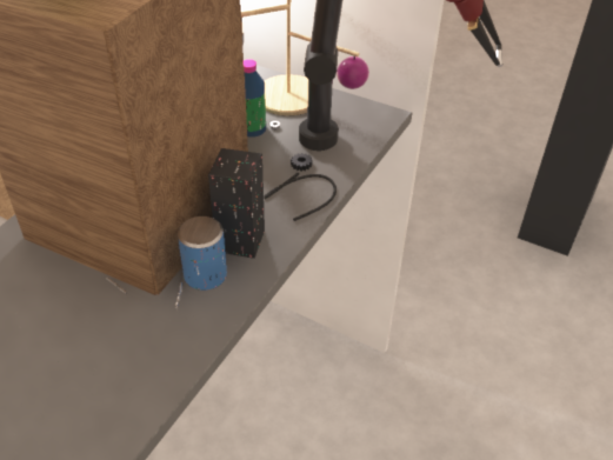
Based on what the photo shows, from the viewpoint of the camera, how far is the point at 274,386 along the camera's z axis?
2.150m

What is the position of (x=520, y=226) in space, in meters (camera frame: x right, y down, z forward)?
(0.768, -0.013, 2.589)

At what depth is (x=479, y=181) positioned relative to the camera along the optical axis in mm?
2863

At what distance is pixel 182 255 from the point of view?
3.749ft

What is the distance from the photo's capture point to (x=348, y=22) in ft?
5.131

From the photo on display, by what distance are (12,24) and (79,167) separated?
229 mm

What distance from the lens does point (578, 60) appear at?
2.113 metres

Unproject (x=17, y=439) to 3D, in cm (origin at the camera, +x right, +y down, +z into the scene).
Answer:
(-41.1, 29.8, 97.8)

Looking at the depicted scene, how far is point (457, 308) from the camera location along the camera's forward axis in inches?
94.01

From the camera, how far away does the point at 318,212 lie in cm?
133.2

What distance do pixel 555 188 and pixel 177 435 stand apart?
1468mm

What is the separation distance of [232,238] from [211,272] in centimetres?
8.8

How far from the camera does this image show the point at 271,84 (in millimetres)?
1622

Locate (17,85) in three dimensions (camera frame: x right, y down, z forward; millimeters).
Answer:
(-413, -207, 981)

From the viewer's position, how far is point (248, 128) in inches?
58.39

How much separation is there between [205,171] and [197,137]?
8.1 cm

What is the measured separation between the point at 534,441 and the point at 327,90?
124.9 cm

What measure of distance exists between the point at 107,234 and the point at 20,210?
7.89 inches
